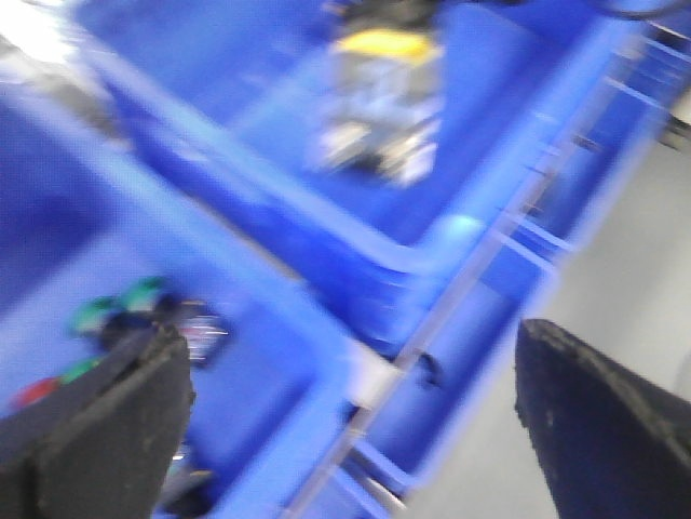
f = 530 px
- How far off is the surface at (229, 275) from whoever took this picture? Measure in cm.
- Maybe 30.4 cm.
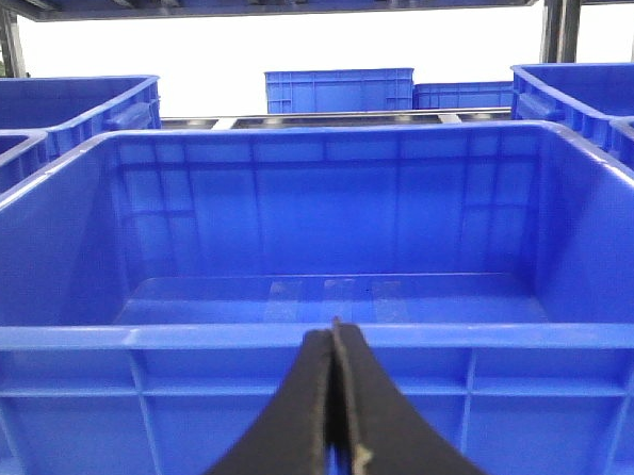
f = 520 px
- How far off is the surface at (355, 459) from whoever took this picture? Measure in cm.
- Maybe 7.0 cm.
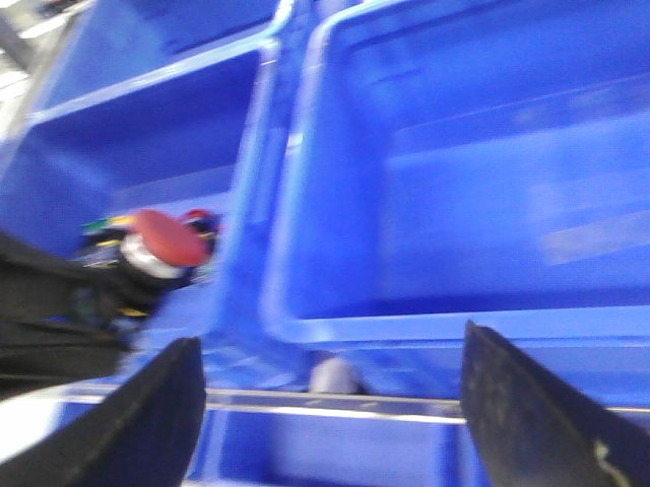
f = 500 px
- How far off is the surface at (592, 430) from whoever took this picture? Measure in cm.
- Maybe 7.2 cm.
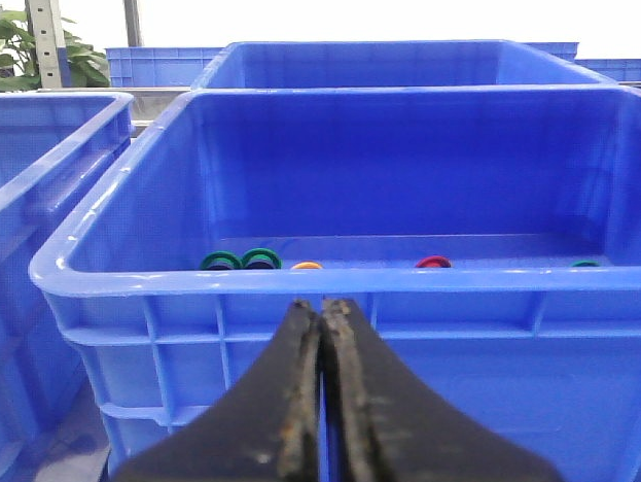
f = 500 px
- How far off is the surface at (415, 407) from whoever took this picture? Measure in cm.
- Maybe 7.3 cm.
